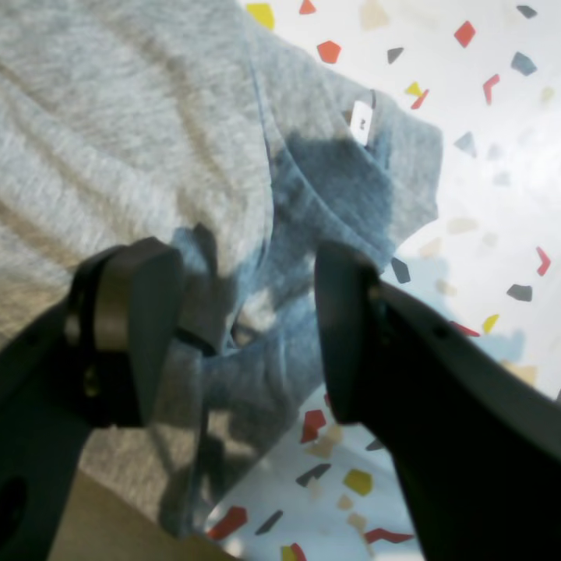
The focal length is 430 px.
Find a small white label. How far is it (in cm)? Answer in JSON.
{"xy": [361, 122], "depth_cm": 17.3}
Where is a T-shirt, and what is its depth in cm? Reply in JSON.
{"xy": [63, 157], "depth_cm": 16.1}
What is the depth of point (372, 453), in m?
0.194
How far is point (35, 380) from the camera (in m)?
0.071
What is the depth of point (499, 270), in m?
0.190
